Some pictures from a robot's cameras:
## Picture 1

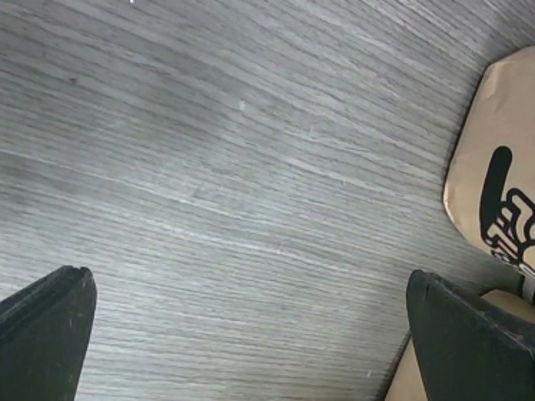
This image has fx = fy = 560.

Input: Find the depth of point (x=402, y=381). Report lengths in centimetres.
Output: About 28.1 centimetres from the camera.
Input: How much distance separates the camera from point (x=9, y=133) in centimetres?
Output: It's roughly 15.6 centimetres from the lens.
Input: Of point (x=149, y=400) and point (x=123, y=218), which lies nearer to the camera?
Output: Point (x=123, y=218) is closer.
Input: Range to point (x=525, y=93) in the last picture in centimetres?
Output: 21.5 centimetres or so.
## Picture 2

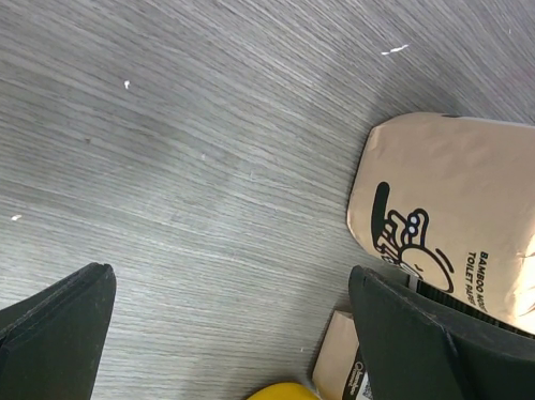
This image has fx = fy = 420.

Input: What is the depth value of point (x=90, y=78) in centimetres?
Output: The depth is 16.8 centimetres.
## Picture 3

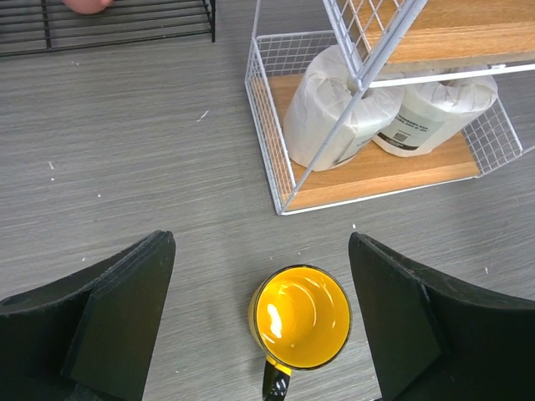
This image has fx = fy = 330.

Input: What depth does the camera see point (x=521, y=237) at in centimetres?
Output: It's 44.6 centimetres away.
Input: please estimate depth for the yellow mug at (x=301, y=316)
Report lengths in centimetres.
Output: I'd estimate 34.5 centimetres.
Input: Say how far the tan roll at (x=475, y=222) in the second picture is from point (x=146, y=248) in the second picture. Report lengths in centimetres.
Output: About 15.6 centimetres, straight-line.
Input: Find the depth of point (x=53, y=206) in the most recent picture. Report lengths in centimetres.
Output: 35.9 centimetres from the camera.
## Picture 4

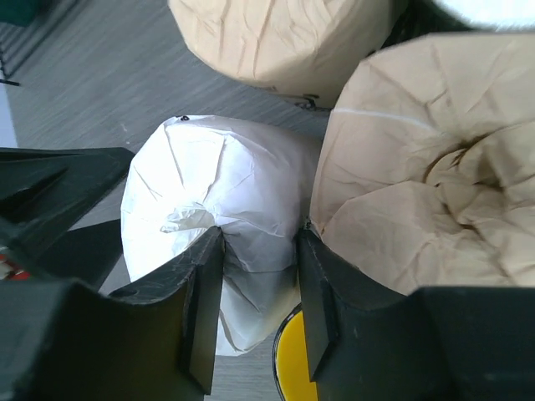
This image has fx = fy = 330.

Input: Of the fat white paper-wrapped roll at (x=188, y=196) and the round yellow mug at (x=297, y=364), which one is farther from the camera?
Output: The round yellow mug, I'd say.
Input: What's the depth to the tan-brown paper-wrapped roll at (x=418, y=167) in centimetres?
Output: I'd estimate 11.0 centimetres.
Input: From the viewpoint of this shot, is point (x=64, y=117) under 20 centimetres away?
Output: No.
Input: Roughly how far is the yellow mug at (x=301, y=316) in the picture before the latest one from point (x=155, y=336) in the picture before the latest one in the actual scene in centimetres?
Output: Somewhere around 24.2 centimetres.
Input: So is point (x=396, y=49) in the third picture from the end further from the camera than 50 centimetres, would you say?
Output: No.
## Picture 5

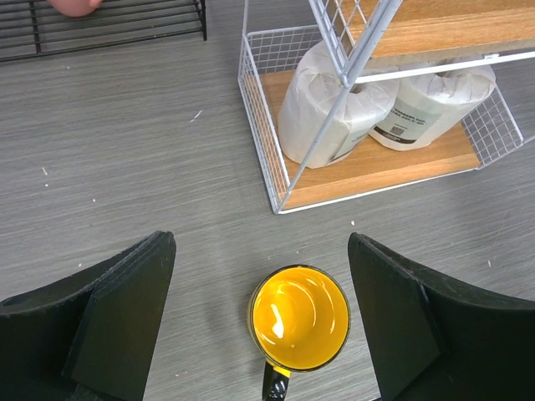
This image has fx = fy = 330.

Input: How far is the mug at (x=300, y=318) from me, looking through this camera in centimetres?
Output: 34.1 centimetres from the camera.
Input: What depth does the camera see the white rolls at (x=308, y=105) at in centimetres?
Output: 31.1 centimetres.
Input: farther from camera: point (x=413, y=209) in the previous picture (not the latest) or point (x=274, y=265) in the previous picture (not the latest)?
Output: My answer is point (x=274, y=265) in the previous picture (not the latest).
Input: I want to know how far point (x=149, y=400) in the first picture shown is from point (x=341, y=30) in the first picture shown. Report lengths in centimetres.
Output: My estimate is 15.6 centimetres.
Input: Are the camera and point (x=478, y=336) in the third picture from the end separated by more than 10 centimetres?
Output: No.
